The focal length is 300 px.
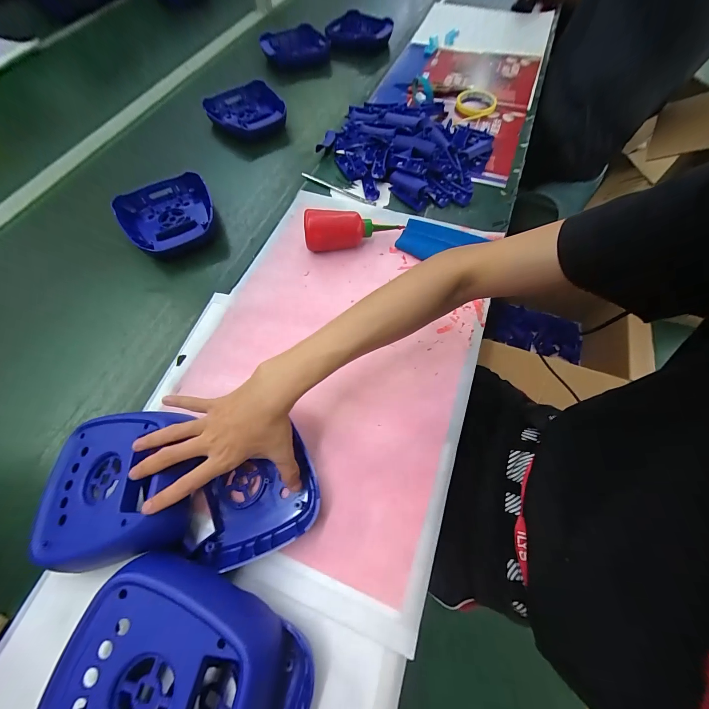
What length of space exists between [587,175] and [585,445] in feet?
4.005

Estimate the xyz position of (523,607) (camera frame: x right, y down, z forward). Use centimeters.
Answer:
(23.2, 34.6, 41.3)

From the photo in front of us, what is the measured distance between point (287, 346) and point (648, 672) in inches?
20.35

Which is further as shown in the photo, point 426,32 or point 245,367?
point 426,32

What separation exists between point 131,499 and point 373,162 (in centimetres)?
67.9

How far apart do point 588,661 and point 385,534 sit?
0.710ft

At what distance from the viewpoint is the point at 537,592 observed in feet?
1.127

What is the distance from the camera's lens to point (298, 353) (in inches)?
11.43

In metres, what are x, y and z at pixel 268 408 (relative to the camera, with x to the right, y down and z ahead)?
(-0.079, 0.050, 0.278)

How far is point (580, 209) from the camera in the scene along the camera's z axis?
1316 mm

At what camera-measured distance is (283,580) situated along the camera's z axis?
12.91 inches

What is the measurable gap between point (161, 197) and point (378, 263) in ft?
1.524

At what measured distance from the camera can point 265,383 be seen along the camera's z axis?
0.926 ft

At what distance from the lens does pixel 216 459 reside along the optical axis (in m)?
0.297

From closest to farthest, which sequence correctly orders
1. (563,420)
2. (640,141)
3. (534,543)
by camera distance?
1. (534,543)
2. (563,420)
3. (640,141)

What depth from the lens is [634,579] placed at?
0.322 m

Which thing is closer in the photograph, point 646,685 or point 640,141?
point 646,685

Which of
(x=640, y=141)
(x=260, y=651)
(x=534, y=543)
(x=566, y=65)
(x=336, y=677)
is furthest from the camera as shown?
(x=640, y=141)

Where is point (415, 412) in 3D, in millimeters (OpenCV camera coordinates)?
(82, 79, 409)

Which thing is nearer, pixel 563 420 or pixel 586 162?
pixel 563 420

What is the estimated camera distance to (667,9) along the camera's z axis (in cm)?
89.7

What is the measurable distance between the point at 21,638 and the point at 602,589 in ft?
2.012

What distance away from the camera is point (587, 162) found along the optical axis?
109.6 centimetres
